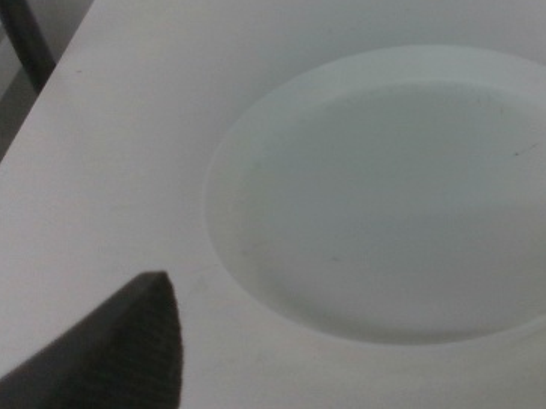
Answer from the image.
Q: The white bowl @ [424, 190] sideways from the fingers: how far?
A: 0.021 metres to the right.
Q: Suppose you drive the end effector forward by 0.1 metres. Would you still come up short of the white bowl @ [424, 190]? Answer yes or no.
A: Yes.
